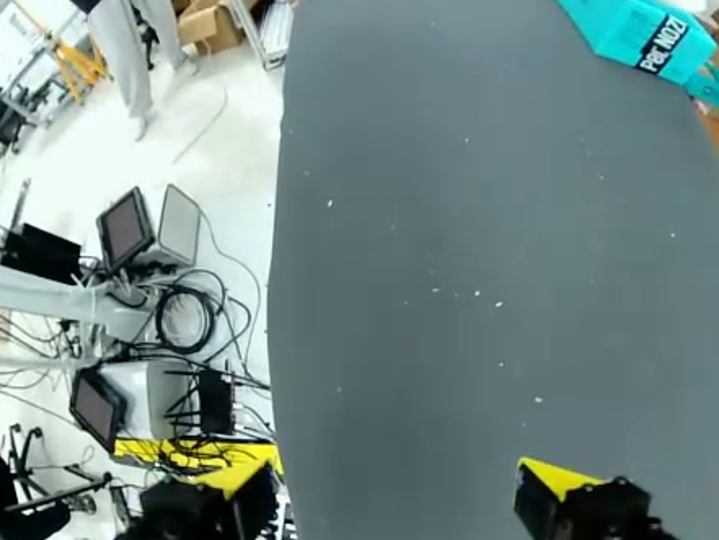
Relative to the camera, the point at column 281, row 325 sits at a depth of 319 mm.
The straight-line distance between the point at column 444, row 354 and the point at column 383, row 483 is 132 mm.
Straight-line distance, the point at column 638, row 452 to the point at column 103, row 260: 1290 mm.
